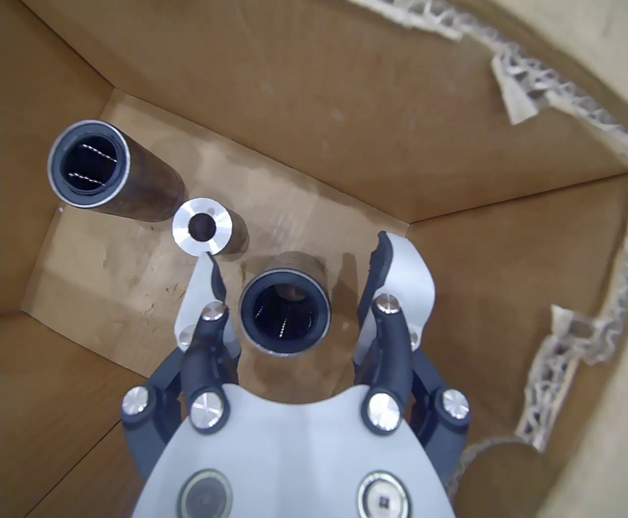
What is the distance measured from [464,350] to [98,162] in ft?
0.746

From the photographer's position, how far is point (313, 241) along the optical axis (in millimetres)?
198

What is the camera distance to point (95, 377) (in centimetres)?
16.8

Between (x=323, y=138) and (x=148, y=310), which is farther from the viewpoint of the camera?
(x=148, y=310)

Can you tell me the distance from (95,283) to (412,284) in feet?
0.795

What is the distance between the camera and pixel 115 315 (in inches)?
7.51

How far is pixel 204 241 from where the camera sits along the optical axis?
0.154 m

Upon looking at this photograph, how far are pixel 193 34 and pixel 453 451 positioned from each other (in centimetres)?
17.3

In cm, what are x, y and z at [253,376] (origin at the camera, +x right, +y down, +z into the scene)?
(-4.5, 10.8, 19.6)

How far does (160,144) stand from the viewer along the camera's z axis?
19.3cm

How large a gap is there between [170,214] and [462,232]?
0.210 meters

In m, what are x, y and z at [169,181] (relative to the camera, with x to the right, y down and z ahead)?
(-0.103, -0.051, 0.171)

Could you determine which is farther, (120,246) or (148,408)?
(120,246)

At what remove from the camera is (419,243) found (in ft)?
0.572

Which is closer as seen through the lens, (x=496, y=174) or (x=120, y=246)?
(x=496, y=174)

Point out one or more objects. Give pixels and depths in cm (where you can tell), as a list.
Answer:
- small silver cylinder (202, 226): 15.3 cm
- dark sleeve (284, 311)
- box (294, 73): 9.1 cm
- tall dark tube (89, 164): 13.8 cm

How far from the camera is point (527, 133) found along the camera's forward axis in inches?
2.67

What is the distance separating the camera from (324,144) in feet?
0.450
